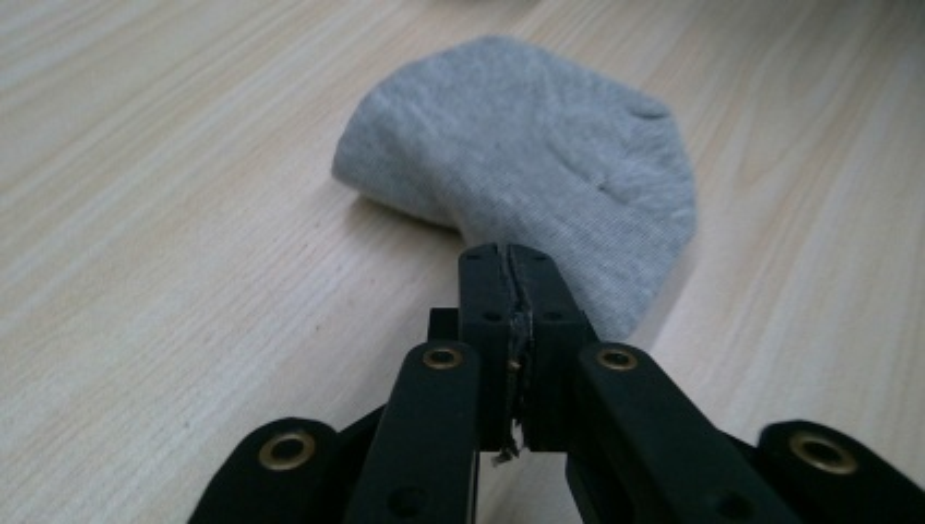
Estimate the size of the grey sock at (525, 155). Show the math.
Physical size ~ 7.1 cm
Opposite edges: (392, 76), (680, 249)
Size in pixels = sqrt((680 - 392)**2 + (249 - 76)**2) = 336 px
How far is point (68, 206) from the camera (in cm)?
12.6
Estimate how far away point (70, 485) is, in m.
0.096
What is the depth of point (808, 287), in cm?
12.9
